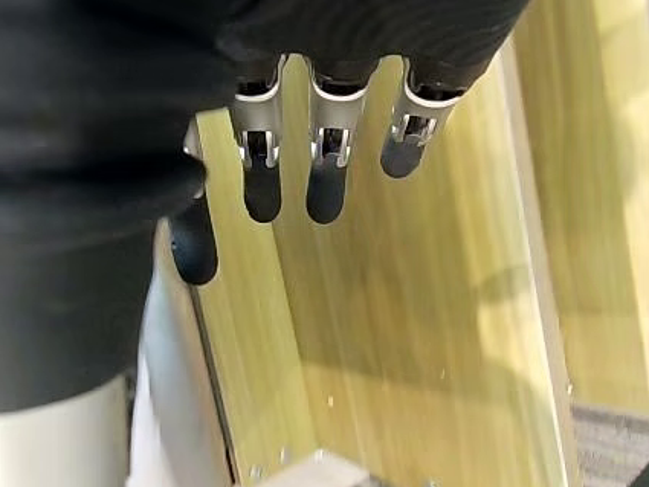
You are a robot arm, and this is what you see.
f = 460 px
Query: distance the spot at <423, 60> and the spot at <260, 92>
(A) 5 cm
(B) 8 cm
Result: A
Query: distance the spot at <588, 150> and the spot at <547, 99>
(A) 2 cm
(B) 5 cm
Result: B
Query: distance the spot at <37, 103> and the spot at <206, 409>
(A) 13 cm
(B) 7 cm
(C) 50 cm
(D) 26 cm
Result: A
